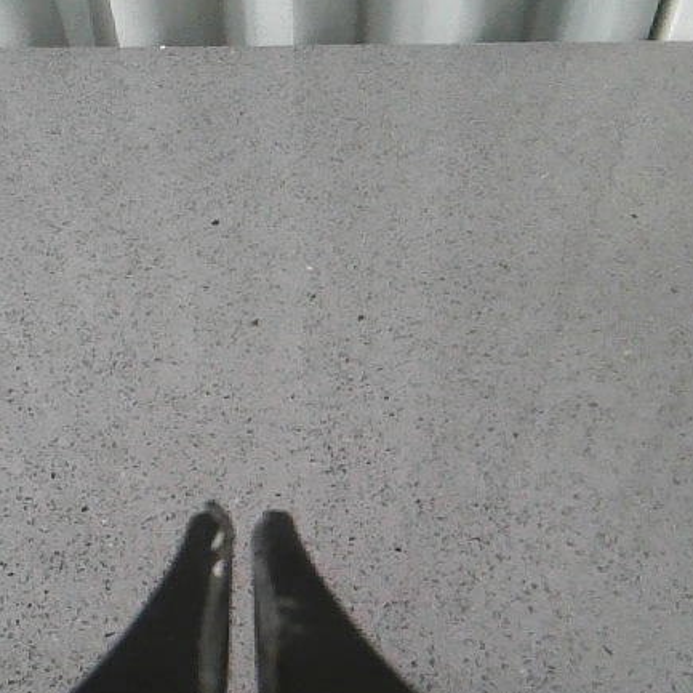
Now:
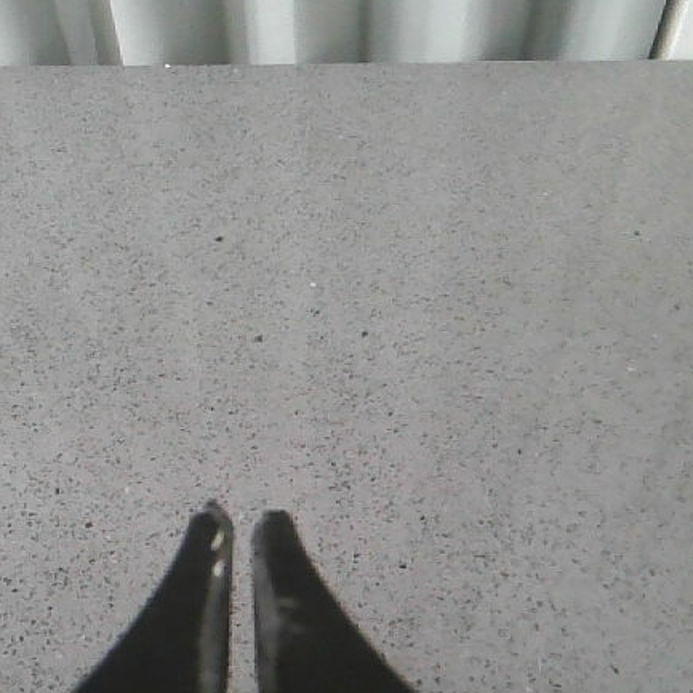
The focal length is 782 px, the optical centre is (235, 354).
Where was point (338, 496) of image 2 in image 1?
[334, 480]
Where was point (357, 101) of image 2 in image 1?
[354, 83]
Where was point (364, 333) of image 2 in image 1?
[360, 317]
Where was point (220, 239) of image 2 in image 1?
[216, 222]
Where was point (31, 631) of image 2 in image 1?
[27, 614]
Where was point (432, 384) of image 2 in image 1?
[429, 368]
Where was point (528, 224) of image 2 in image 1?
[526, 207]
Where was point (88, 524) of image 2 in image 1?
[84, 508]
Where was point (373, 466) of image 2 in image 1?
[369, 450]
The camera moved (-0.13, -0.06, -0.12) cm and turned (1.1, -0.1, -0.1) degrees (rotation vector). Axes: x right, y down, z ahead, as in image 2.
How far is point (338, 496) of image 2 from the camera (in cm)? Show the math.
Match in image 1: (334, 480)
Lens distortion: small
With the camera's turn undone = (334, 480) rotated by (-1.1, 0.1, 0.1) degrees = (335, 496)
Shift in x = 335 - 338 = -3 px, too small to triangulate
Depth ~ 37.1 cm
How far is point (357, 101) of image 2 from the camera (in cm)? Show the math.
Match in image 1: (354, 83)
Lens distortion: small
With the camera's turn undone = (354, 83) rotated by (-1.1, 0.1, 0.1) degrees = (355, 100)
Shift in x = 355 - 357 = -2 px, too small to triangulate
Depth ~ 58.3 cm
